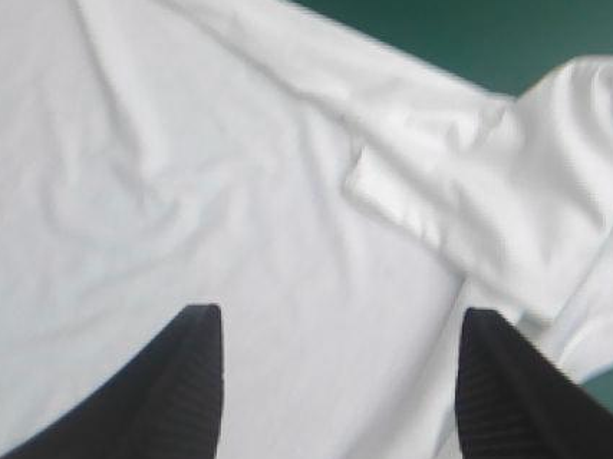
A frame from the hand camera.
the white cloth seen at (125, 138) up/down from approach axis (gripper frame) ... 7.0 cm down
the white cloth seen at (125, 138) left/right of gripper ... Left
